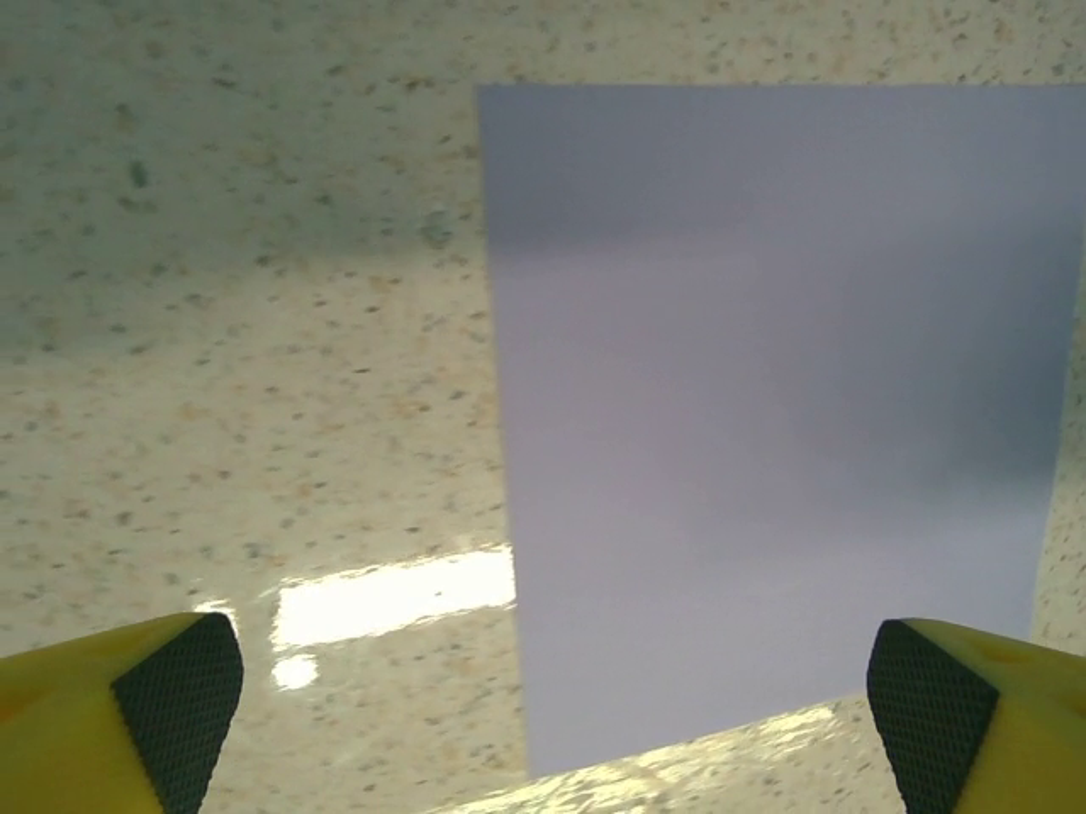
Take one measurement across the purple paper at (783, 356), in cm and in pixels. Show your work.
True size ~ 19.5 cm
Opposite edges: (783, 89), (783, 711)
Size in the image = 711 - 89 = 622 px
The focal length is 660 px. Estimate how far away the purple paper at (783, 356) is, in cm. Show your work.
Depth = focal length * true size / size in the image = 660 * 19.5 / 622 = 20.7 cm
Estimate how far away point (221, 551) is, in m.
0.161
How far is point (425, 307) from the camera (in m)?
0.162
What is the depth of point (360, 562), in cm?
17.2
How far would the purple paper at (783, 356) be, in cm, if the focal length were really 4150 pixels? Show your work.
Depth = focal length * true size / size in the image = 4150 * 19.5 / 622 = 130.1 cm
